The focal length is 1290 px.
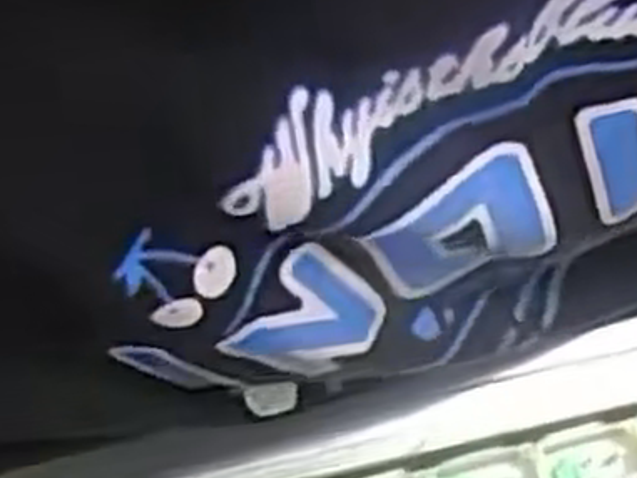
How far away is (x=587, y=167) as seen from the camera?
31.5cm

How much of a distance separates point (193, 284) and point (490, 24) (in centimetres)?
8.8

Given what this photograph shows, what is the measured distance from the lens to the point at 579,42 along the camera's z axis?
0.945 feet

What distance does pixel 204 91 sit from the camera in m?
0.271

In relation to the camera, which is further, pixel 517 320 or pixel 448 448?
pixel 448 448

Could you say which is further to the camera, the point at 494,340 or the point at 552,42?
the point at 494,340

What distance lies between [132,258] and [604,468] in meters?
0.200

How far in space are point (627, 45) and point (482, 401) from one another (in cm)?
18.4

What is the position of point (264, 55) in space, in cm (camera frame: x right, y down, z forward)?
(-1.1, -3.8, 27.0)

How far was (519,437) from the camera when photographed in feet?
1.446

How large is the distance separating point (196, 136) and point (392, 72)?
0.046 meters

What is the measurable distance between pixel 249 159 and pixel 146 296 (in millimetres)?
39

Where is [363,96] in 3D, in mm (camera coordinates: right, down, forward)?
(10, -32, 290)

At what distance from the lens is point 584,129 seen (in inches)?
12.07

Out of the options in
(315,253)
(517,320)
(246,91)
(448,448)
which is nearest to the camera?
(246,91)

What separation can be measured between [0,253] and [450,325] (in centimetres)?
13.4

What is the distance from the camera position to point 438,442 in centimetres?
44.0

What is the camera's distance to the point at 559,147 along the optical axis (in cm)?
30.9

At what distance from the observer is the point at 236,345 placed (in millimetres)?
317

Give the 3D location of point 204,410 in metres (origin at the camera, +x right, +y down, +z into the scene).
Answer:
(-0.033, 0.050, 0.374)

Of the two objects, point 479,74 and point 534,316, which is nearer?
point 479,74

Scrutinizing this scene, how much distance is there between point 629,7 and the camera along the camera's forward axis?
0.280 m

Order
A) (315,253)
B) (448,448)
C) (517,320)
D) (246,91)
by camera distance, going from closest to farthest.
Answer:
(246,91)
(315,253)
(517,320)
(448,448)
